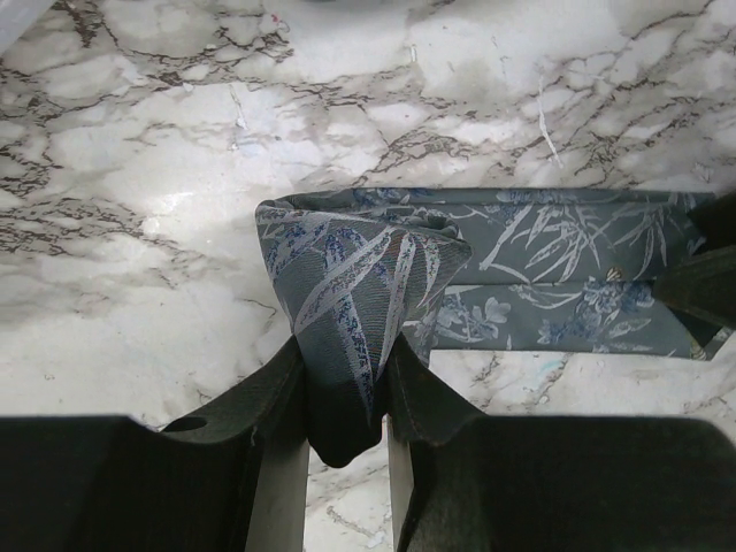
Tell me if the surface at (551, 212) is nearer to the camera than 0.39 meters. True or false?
true
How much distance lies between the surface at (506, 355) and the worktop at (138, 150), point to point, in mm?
178 millimeters
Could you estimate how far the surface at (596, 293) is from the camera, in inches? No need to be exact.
8 inches
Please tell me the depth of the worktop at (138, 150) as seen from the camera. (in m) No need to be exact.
0.17 meters
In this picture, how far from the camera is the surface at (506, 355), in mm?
208 millimeters
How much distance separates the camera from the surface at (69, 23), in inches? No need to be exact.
6 inches
